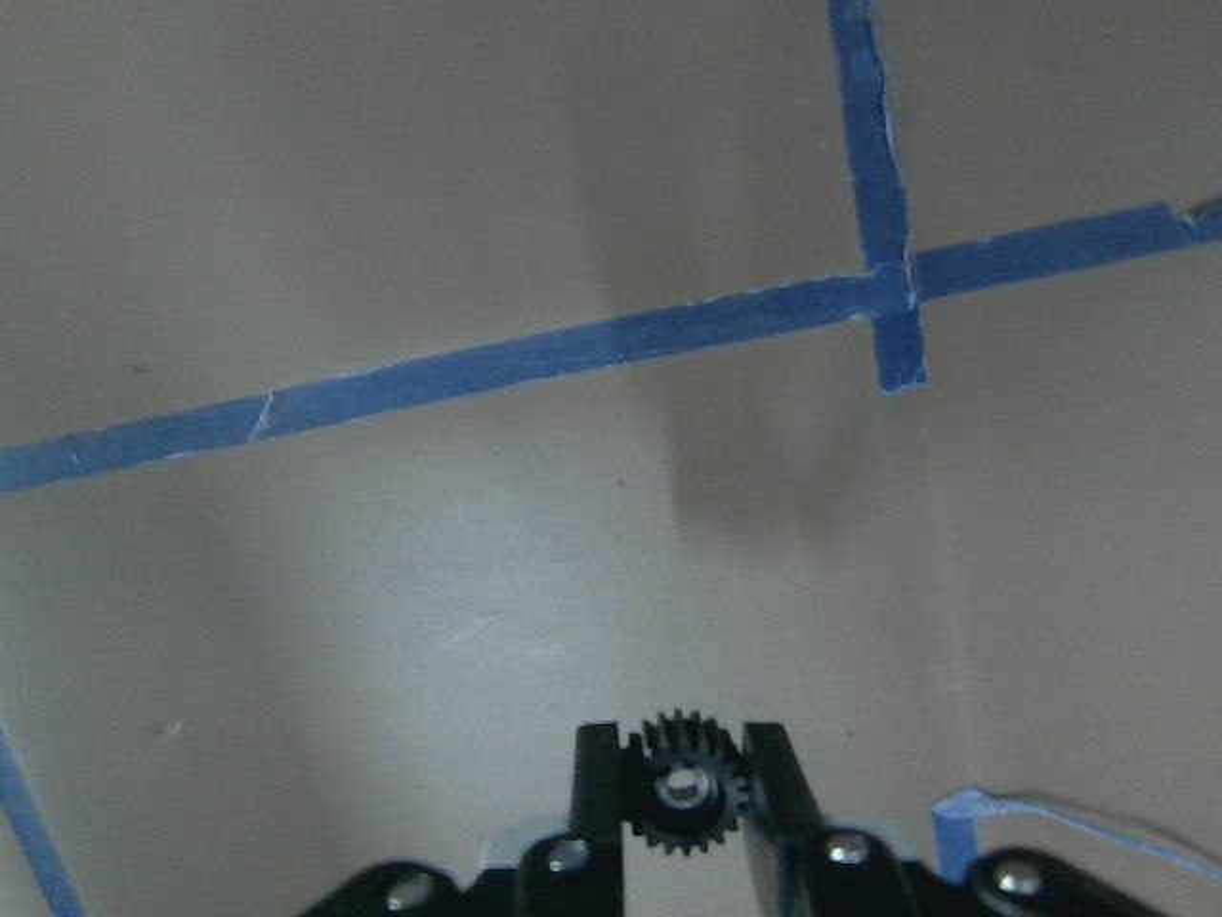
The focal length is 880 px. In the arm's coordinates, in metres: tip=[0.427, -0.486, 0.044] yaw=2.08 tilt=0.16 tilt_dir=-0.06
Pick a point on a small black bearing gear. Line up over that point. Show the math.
Small black bearing gear: pixel (684, 774)
Where the gripper would land: (681, 784)
Error right in the image ≈ 0.000 m
Error up in the image ≈ 0.010 m
Image right, in the arm's axes = (cos(yaw), sin(yaw)) = (cos(2.08), sin(2.08)) = (-0.487, 0.873)
Image up, in the arm's axes = (-sin(yaw), cos(yaw)) = (-0.873, -0.487)
Move = error right * image right + error up * image up = 0.000 * (-0.487, 0.873) + 0.010 * (-0.873, -0.487) = (-0.009, -0.005) m
New position = tip + move = (0.427, -0.486) + (-0.009, -0.005) = (0.418, -0.491) m
Distance to move = sqrt((-0.009)^2 + (-0.005)^2) = 0.010 m
Lined up before moving (within 0.02 m)? 0.010 < 0.02, so yes
